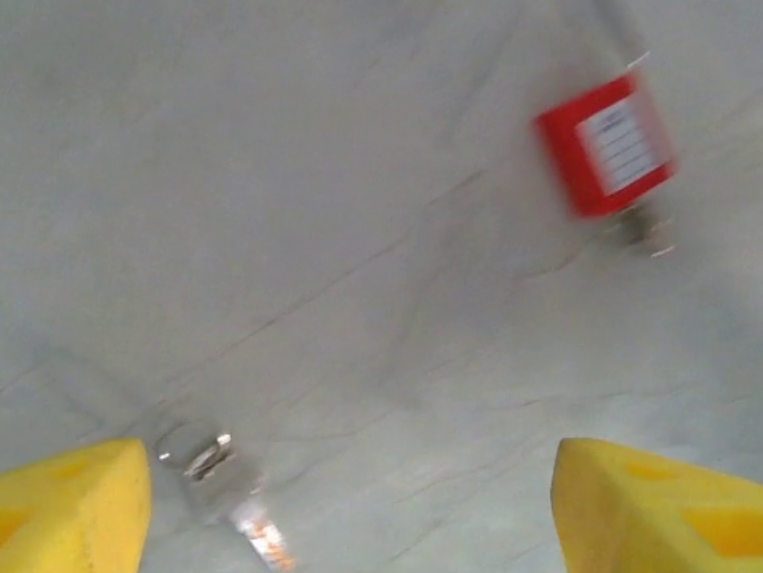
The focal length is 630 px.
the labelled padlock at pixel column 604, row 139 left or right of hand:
right
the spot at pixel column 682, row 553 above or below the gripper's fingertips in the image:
below
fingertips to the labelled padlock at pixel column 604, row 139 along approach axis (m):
0.161
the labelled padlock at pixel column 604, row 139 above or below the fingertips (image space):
above
